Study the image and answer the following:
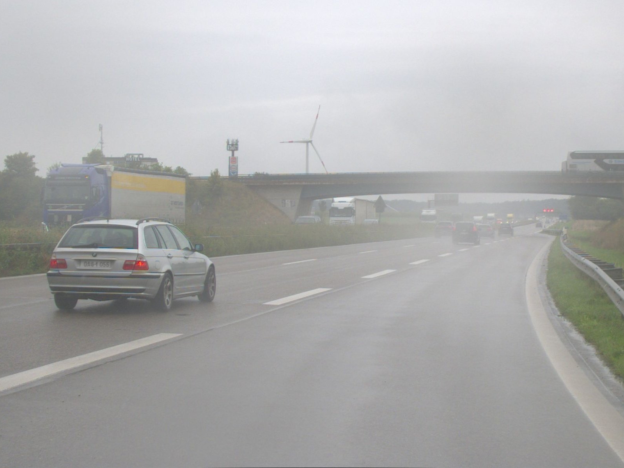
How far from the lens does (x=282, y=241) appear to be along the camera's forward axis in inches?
2446

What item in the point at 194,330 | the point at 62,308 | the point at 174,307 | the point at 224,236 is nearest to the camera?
the point at 194,330

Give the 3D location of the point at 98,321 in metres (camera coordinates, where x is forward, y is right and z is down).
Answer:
(18.32, -2.93, 1.20)

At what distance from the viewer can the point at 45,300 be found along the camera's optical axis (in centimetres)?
1836

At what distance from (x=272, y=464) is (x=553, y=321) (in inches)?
508

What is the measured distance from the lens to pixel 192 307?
68.1ft

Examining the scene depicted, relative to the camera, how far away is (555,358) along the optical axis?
1552 cm

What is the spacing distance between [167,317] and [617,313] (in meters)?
7.02

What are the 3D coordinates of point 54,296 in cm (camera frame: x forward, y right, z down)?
(1823, -351, 84)

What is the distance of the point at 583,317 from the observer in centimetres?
2066

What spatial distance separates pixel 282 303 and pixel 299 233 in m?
44.4

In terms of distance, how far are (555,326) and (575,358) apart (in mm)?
4410

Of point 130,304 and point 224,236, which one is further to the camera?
point 224,236

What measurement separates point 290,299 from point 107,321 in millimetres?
6101

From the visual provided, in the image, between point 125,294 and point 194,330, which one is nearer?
point 194,330

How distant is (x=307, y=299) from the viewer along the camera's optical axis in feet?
79.4

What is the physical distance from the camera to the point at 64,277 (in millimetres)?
18284

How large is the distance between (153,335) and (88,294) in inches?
41.0

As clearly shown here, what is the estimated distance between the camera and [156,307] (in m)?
18.5

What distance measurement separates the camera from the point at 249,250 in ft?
181

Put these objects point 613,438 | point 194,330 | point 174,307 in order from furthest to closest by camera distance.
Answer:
1. point 174,307
2. point 194,330
3. point 613,438

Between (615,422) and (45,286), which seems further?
(45,286)

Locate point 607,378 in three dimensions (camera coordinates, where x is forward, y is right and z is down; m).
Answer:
(13.58, 3.00, 1.46)
